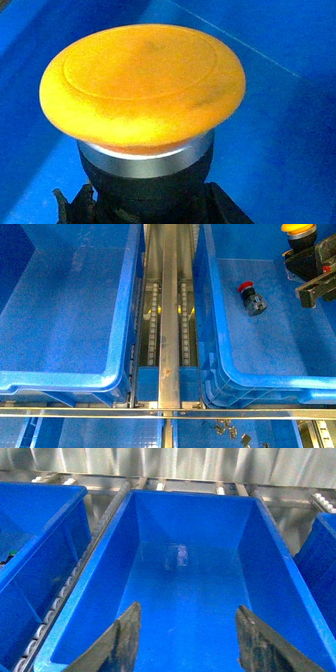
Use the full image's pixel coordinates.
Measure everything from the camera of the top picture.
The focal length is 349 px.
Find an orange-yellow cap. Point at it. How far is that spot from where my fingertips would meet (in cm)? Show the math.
Where the fingertips would meet: pixel (149, 196), depth ≈ 10.0 cm
Orange-yellow cap: pixel (141, 87), depth ≈ 6.5 cm
Ahead = object depth - fingertip depth = 6.5 - 10.0 = -3.5 cm
Right of the fingertips ≈ -0.4 cm
Down from the fingertips ≈ -2.8 cm
Total distance = √(ahead² + right² + down²) = √((-3.5)² + (-0.4)² + (-2.8)²) = 4.5 cm
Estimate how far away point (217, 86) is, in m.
0.065
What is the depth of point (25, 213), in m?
0.305
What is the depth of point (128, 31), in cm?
8.0
